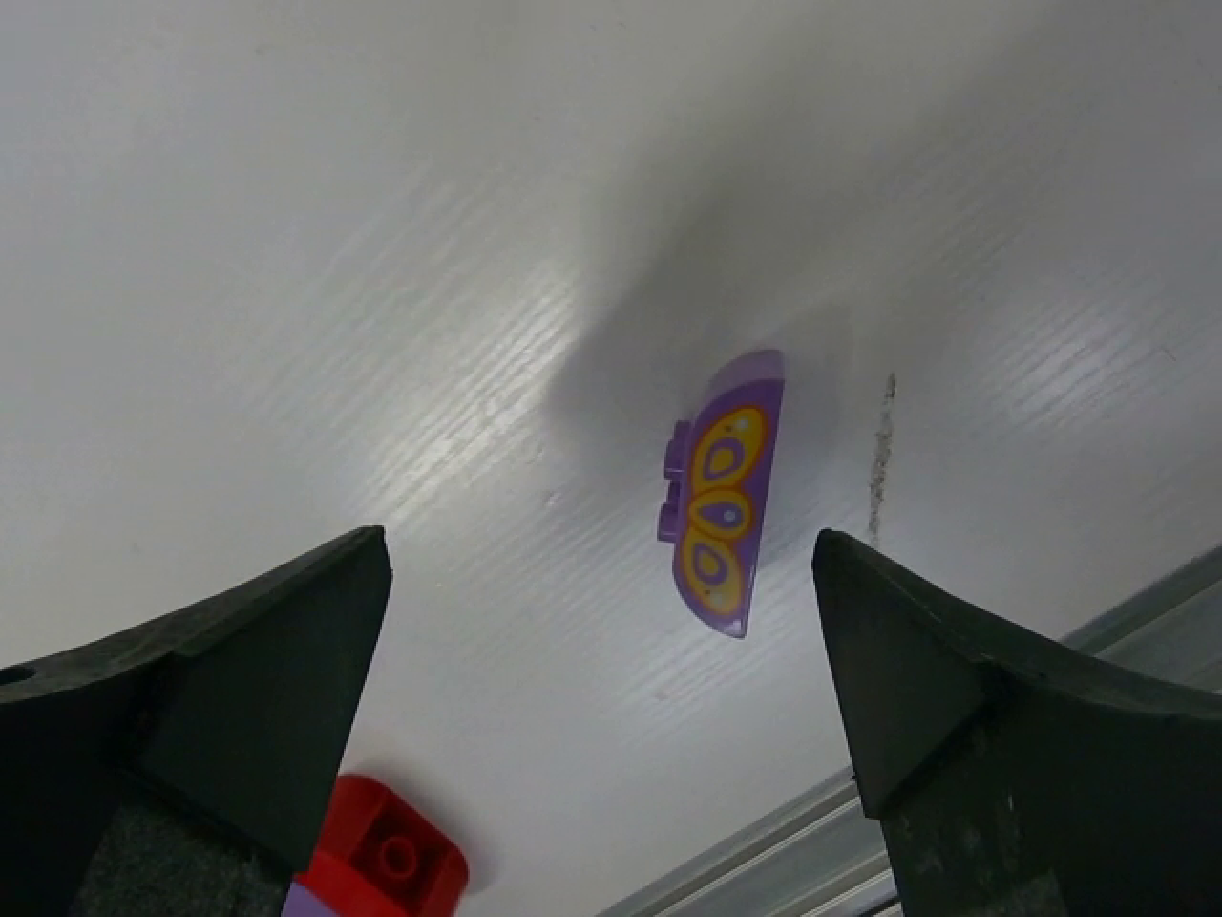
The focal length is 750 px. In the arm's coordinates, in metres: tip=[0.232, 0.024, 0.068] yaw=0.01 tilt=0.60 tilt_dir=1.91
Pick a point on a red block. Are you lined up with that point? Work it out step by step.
Red block: pixel (384, 864)
Going straight down, the gripper lands at: (651, 465)
Gap right in the image ~ -0.079 m
Gap up in the image ~ -0.131 m
Image right, in the arm's axes = (cos(yaw), sin(yaw)) = (cos(0.01), sin(0.01)) = (1.000, 0.010)
Image up, in the arm's axes = (-sin(yaw), cos(yaw)) = (-0.010, 1.000)
Move = gap right * image right + gap up * image up = -0.079 * (1.000, 0.010) + (-0.131) * (-0.010, 1.000) = (-0.078, -0.132) m
New position = tip + move = (0.232, 0.024) + (-0.078, -0.132) = (0.154, -0.108) m
Distance to move = sqrt((-0.078)**2 + (-0.132)**2) = 0.153 m
Lined up (within 0.02 m)? 0.153 >= 0.02, so no
